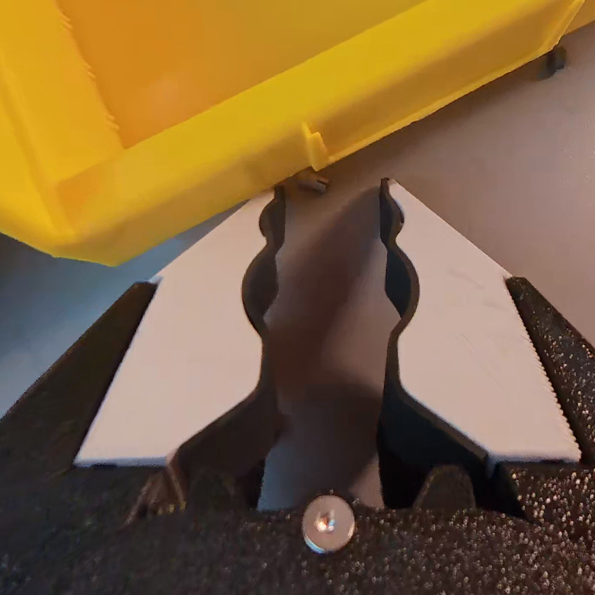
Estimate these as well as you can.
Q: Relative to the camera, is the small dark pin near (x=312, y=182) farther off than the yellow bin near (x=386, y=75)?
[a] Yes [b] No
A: a
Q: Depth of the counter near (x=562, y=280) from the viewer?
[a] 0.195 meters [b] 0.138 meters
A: b
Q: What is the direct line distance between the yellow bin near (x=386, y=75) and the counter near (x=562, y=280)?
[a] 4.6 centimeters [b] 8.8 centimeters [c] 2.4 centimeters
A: b
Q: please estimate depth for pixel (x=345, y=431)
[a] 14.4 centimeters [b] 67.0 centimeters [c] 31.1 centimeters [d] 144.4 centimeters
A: a
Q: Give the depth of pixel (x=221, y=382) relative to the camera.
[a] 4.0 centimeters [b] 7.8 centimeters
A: b
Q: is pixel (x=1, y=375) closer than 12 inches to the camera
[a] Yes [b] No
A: a
